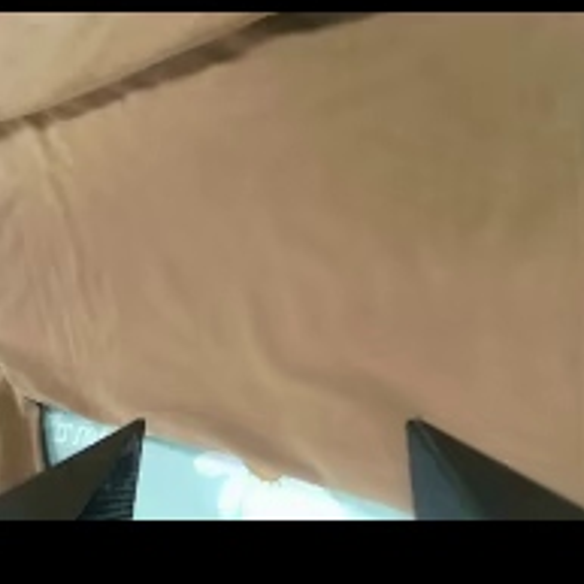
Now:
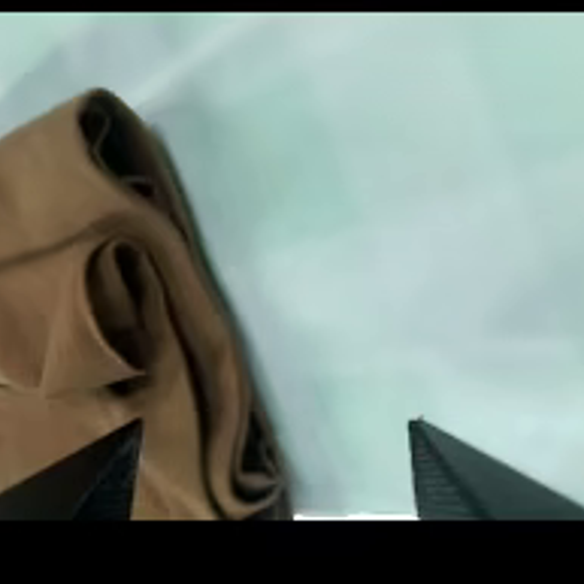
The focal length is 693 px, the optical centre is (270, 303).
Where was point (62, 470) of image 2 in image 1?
on the gripper
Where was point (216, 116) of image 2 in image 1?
out of view
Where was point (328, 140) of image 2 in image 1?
out of view
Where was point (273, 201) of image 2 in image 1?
out of view
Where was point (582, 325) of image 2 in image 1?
out of view
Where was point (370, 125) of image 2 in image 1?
out of view
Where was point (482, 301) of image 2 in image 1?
out of view
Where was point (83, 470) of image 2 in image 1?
on the gripper
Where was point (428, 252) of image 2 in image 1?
out of view
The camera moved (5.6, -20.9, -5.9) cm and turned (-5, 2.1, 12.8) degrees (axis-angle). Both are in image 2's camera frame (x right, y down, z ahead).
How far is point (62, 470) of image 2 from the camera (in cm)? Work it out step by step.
In image 1: it moves with the camera, so can't triangulate
Estimated depth ≈ 15.5 cm
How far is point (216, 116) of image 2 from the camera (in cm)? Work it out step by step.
In image 1: out of view, so can't triangulate
Estimated depth ≈ 20.3 cm
